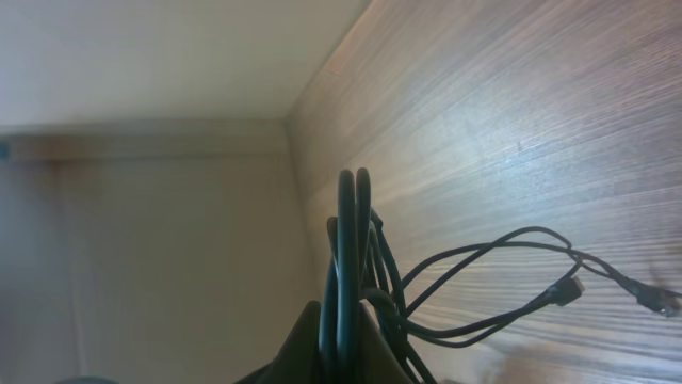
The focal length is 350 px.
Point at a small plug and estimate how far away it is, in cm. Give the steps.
Position in the image: (567, 289)
Endpoints: (551, 299), (580, 282)
Size in pixels = sqrt((580 - 551)^2 + (299 - 282)^2) = 34 px
True size ≈ 4.1 cm
Distance = focal length * true size / size in pixels = 350 * 4.1 / 34 = 42.2 cm
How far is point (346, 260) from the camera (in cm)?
8.0
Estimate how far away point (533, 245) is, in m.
0.447
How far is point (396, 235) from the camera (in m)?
0.691
